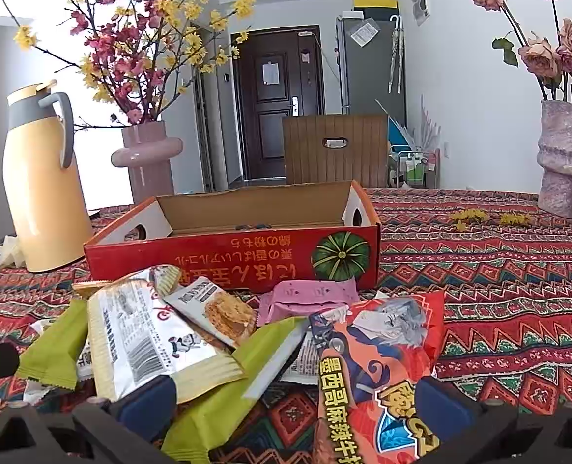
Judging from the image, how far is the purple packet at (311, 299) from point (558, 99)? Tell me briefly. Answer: ~70.8 centimeters
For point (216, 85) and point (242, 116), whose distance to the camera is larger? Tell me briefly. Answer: Looks like point (242, 116).
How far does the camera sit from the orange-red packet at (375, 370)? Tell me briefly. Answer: The camera is 19.1 centimeters from the orange-red packet at (375, 370).
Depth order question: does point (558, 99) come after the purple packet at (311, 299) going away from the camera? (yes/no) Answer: Yes
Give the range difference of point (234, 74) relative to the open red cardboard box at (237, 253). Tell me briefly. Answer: Point (234, 74) is farther by 419.0 centimeters.
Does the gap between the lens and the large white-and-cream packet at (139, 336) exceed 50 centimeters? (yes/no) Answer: No
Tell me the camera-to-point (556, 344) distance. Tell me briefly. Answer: Roughly 24.1 centimeters.
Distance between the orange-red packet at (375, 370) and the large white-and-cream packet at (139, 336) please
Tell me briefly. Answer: 14.7 centimeters
